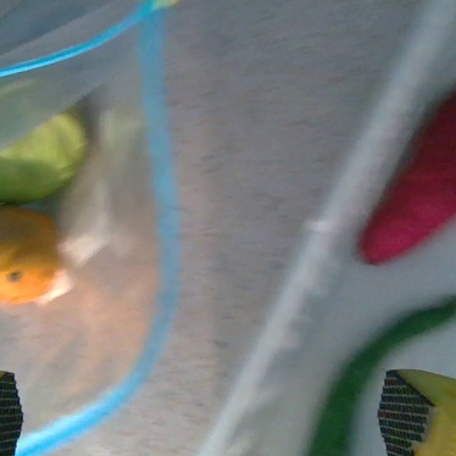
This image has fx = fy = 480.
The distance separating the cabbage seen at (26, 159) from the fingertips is 25 cm.
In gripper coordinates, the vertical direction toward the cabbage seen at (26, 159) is down.
